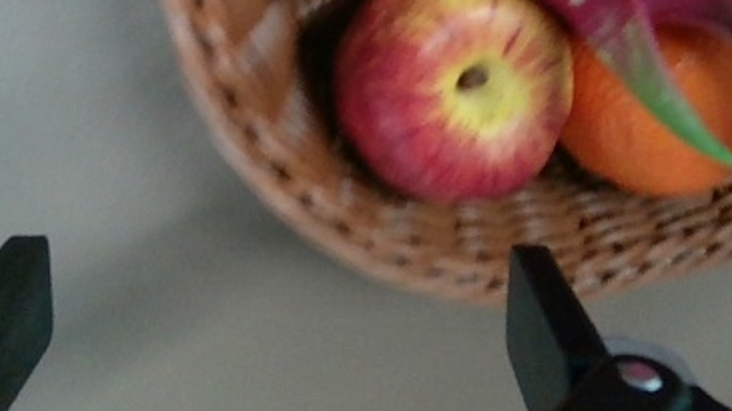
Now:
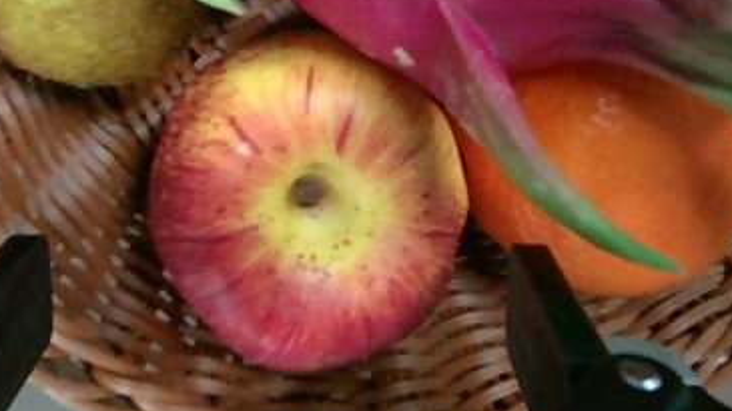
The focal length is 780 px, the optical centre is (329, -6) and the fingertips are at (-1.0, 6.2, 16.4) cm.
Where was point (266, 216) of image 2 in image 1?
[446, 88]
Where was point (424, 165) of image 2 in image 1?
[556, 74]
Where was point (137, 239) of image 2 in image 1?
[302, 83]
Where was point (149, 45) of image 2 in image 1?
out of view
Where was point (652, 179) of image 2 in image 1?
[704, 115]
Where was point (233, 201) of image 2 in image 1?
[429, 73]
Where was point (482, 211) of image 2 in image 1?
[575, 116]
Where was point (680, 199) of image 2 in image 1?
[719, 133]
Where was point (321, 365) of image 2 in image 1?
[454, 199]
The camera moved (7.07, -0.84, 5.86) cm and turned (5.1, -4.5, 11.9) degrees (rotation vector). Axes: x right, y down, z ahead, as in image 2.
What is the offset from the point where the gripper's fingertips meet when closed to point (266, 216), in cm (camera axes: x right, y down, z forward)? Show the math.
In image 1: (446, 88)
Lens distortion: small
Corrected for the turn = (446, 88) rotated by (-5.1, 4.5, -11.9) degrees = (536, 127)
Disparity in x = 536 - 266 = 270 px
Pixels from centre = 536 - 329 = 207 px
Depth = (focal length × move right - pixels from centre × move ahead) / disparity = (780 × 7.07 - 207 × 5.86) / 270 = (5514.6 - 1213.02) / 270 = 4301.58 / 270 = 15.9 cm
Right of the camera = (x - centre x) × depth / focal length = (266 - 329) × 15.9 / 780 = -1.3 cm
Down from the camera = (y - centre y) × depth / focal length = (216 - (-6)) × 15.9 / 780 = 4.5 cm
Offset = (right, down, depth) - fingertips = (-1.3, 4.5, 15.9) - (-1.0, 6.2, 16.4) = (-0.3, -1.7, -0.5) cm
Would the fingertips close on that exact spot? maybe
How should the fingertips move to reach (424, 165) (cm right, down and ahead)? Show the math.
In image 1: (556, 74)
Lens distortion: small
Corrected for the turn = (556, 74) rotated by (-5.1, 4.5, -11.9) degrees = (646, 90)
Disparity in x = 646 - 424 = 222 px
Pixels from centre = 646 - 329 = 317 px
Depth = (focal length × move right - pixels from centre × move ahead) / disparity = (780 × 7.07 - 317 × 5.86) / 222 = (5514.6 - 1857.62) / 222 = 3656.98 / 222 = 16.5 cm
Right of the camera = (x - centre x) × depth / focal length = (424 - 329) × 16.5 / 780 = 2.0 cm
Down from the camera = (y - centre y) × depth / focal length = (165 - (-6)) × 16.5 / 780 = 3.6 cm
Offset = (right, down, depth) - fingertips = (2.0, 3.6, 16.5) - (-1.0, 6.2, 16.4) = (3.0, -2.6, 0.1) cm
Would the fingertips close on that exact spot? no
